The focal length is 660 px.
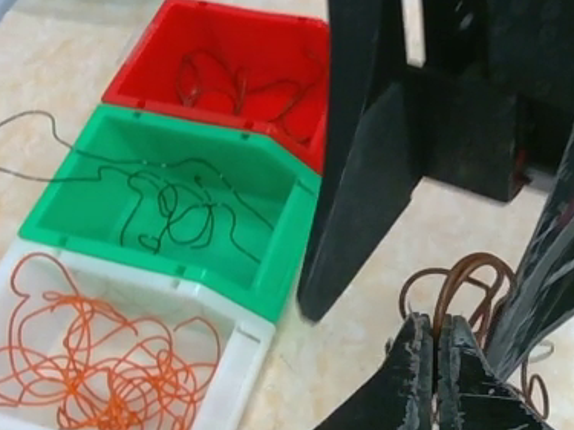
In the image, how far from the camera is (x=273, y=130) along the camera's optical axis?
19.87 inches

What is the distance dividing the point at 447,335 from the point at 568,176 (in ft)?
0.223

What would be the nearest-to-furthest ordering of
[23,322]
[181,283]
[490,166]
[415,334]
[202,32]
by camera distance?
[415,334] < [490,166] < [181,283] < [23,322] < [202,32]

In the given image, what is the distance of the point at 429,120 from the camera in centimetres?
23.4

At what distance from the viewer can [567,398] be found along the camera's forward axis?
430mm

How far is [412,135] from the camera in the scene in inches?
9.30

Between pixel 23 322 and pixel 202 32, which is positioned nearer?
pixel 23 322

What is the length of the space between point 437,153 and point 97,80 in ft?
1.657

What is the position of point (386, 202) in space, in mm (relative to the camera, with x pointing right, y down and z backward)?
(36, -4, -236)

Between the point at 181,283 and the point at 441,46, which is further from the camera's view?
the point at 181,283

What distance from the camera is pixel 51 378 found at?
503 millimetres

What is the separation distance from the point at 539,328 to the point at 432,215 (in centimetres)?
34.0

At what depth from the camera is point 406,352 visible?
121mm

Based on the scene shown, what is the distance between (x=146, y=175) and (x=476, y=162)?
38.7cm

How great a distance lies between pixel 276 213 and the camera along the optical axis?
553mm

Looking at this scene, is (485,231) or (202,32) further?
(202,32)

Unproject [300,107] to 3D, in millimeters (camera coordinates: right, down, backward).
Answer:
(15, -96, -611)

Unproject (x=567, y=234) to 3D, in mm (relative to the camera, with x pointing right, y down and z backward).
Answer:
(78, 5, -173)

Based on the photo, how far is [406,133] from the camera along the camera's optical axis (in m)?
0.232

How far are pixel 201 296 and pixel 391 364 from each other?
1.134 ft

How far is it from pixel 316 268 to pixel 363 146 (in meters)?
0.042

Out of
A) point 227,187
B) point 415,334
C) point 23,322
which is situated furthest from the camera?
point 227,187

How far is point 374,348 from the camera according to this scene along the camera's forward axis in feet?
1.584
